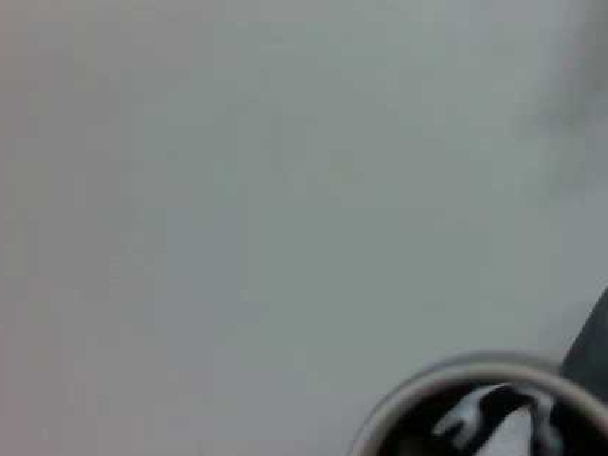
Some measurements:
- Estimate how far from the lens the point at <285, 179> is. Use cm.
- 34.9 cm
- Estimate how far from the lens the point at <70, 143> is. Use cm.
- 38.0 cm
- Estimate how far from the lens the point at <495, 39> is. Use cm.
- 33.8 cm
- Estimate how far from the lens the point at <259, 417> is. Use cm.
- 33.3 cm
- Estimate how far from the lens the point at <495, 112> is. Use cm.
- 33.2 cm
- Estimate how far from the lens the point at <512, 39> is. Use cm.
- 33.6 cm
